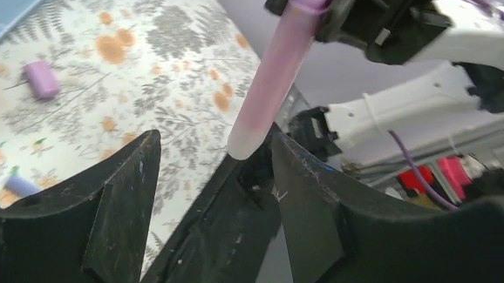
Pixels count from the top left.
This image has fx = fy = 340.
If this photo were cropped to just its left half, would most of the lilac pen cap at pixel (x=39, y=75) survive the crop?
Yes.

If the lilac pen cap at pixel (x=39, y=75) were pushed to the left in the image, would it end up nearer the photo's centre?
No.

